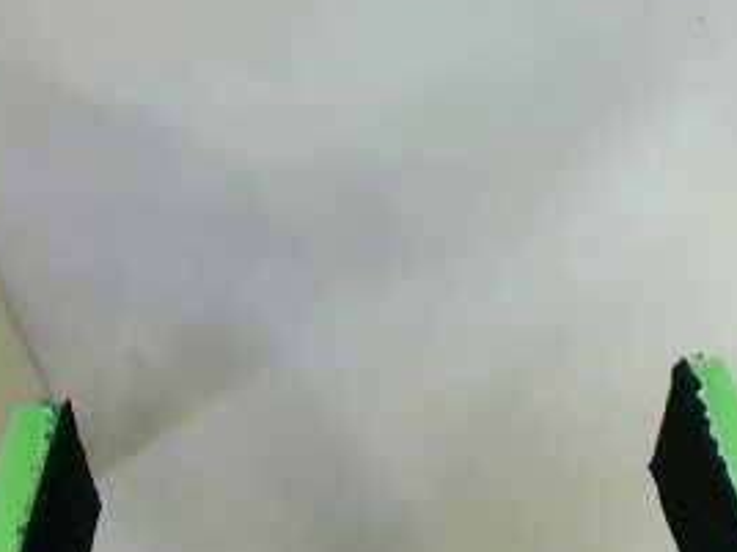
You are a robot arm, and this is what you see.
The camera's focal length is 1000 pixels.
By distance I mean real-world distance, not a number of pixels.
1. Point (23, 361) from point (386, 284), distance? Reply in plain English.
The vector from point (23, 361) to point (386, 284) has a length of 9.2 centimeters.
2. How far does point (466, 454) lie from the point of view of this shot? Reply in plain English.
From the viewpoint of this photo, point (466, 454) is 23.8 centimeters away.
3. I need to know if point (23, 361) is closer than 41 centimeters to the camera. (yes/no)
yes
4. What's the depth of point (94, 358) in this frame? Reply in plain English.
The distance from the camera to point (94, 358) is 24.4 centimeters.
